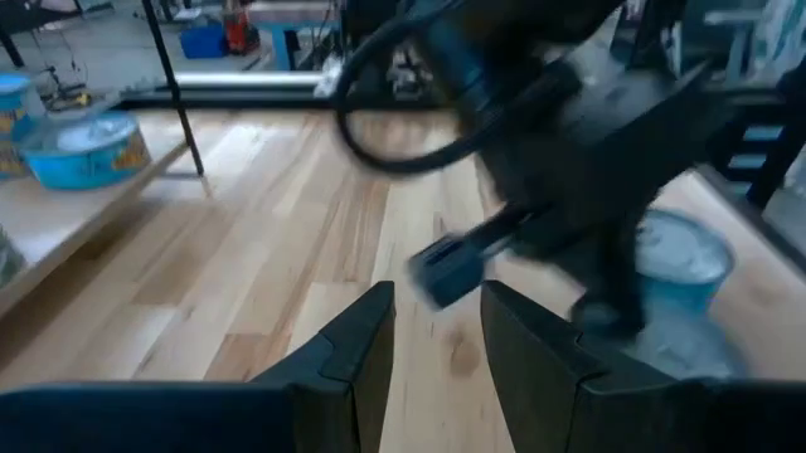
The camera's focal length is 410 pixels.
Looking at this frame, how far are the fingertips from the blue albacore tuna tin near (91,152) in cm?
33.8cm
